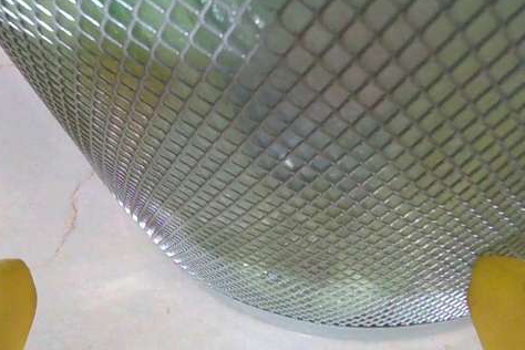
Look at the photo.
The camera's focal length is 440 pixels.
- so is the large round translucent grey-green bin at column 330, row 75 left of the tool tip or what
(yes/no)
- no
